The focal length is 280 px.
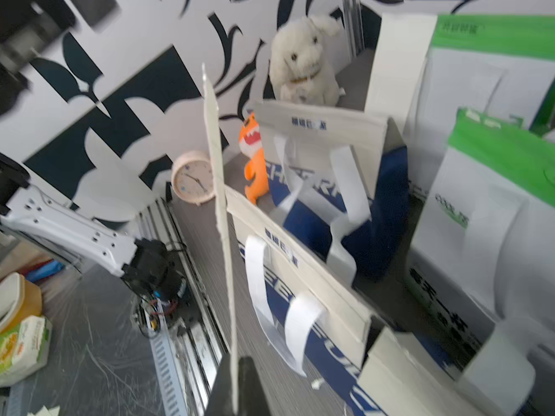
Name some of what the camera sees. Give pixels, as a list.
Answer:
- receipt (221, 199)

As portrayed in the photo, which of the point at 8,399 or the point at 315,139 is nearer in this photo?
the point at 315,139

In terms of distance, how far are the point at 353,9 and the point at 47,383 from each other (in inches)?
45.35

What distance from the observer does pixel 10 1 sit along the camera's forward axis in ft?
0.44

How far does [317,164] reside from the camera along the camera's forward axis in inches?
14.76

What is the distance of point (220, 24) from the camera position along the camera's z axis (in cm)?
65.7

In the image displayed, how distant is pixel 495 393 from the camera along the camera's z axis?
0.17 m

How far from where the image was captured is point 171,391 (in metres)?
0.47

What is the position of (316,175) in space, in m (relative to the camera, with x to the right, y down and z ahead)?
(0.049, -0.040, 0.381)

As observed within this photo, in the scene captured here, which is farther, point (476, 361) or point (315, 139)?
point (315, 139)

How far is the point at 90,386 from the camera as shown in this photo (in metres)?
0.53

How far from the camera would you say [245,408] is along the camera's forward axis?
0.223 ft

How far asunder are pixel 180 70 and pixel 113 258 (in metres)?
0.45

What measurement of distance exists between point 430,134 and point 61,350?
84.7cm

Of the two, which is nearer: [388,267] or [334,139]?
[334,139]

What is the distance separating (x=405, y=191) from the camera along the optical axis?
41.0cm

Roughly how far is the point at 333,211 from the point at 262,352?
0.837ft

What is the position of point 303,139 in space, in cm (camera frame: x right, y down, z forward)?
(3.1, -8.4, 37.3)
